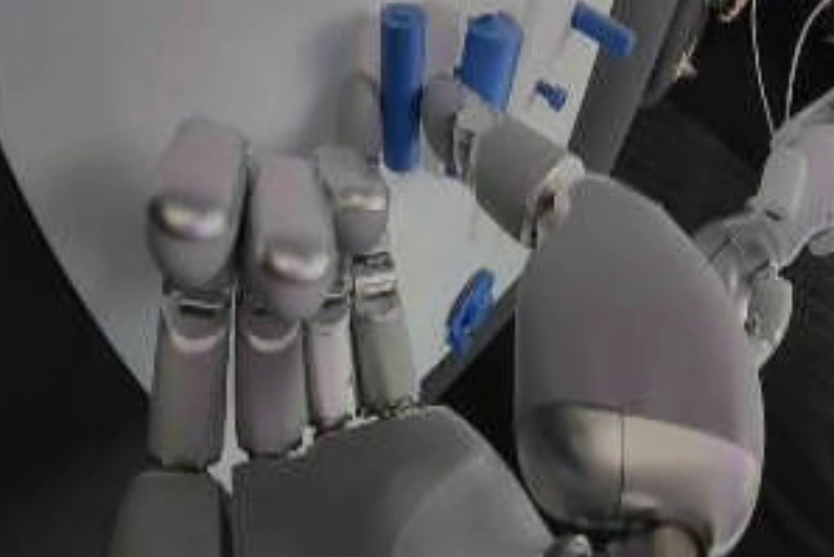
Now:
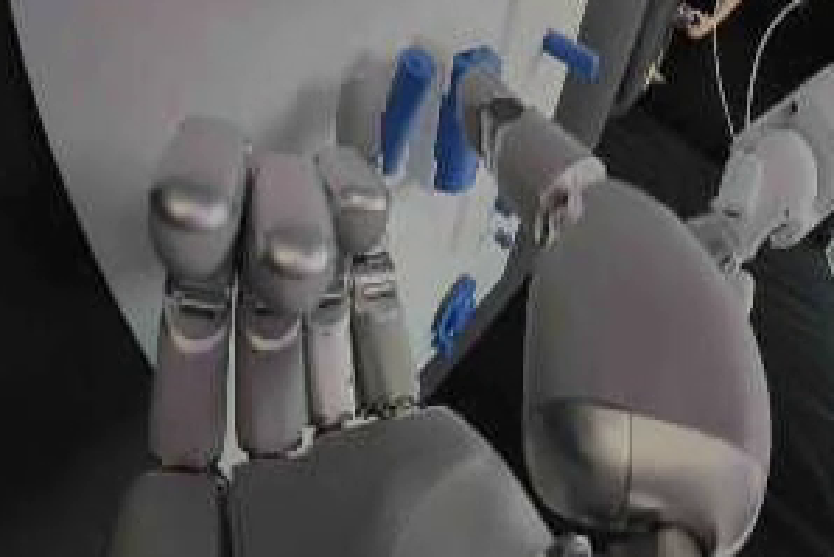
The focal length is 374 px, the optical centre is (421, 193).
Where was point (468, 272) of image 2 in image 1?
[487, 265]
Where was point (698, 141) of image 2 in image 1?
[732, 137]
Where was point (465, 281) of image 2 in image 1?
[483, 275]
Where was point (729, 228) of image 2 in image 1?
[768, 230]
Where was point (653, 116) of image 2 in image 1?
[683, 110]
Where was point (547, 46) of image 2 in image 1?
[576, 21]
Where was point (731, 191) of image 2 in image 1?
[772, 190]
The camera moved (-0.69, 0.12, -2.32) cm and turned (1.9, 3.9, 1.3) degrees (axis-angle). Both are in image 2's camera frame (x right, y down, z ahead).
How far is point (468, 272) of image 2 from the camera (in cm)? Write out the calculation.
Match in image 1: (487, 265)
Lens distortion: too large to triangulate
Depth by eye ~ 38.5 cm
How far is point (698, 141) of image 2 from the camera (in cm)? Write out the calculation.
Match in image 1: (732, 137)
Lens distortion: too large to triangulate
Depth by eye ~ 221.5 cm
